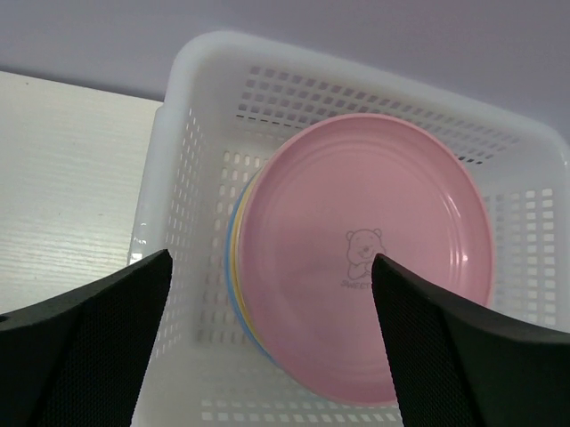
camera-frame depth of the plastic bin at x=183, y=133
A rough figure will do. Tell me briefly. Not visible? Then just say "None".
22 cm.
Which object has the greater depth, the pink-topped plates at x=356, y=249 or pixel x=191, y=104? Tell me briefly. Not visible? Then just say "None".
The pink-topped plates at x=356, y=249 are the farther one.
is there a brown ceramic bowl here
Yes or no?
No.
